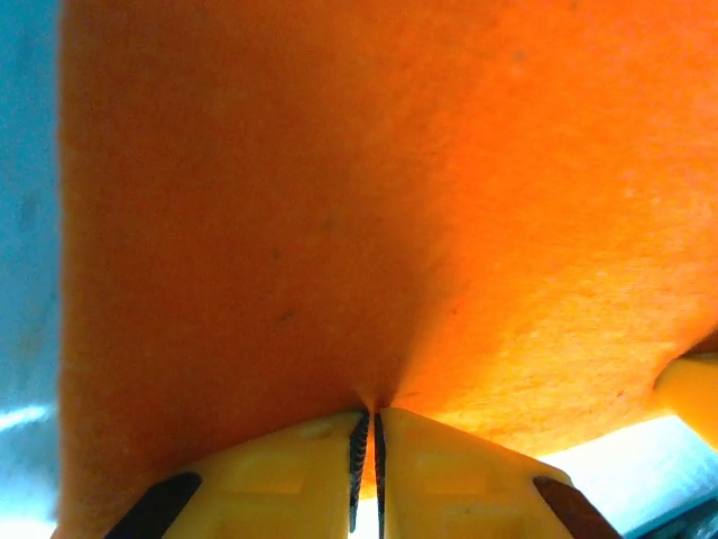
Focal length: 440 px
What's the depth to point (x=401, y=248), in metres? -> 0.070 metres
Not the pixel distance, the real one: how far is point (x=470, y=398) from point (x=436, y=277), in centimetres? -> 3.9 centimetres
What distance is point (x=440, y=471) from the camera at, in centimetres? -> 6.7 centimetres
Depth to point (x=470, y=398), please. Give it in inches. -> 3.9 inches
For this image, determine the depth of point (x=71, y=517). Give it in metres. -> 0.067 metres
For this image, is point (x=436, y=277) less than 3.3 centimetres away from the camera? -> no
